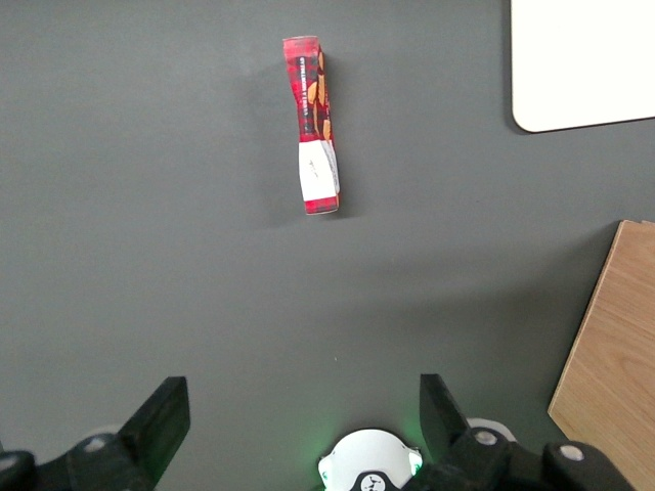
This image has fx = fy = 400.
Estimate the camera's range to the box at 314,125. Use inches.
19.0
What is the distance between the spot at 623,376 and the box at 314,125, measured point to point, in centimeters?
53.9
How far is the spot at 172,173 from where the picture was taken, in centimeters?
59.7
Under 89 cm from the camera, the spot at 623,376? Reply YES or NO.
YES
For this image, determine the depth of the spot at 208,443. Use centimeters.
72.7
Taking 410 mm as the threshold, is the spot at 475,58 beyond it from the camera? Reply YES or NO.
YES
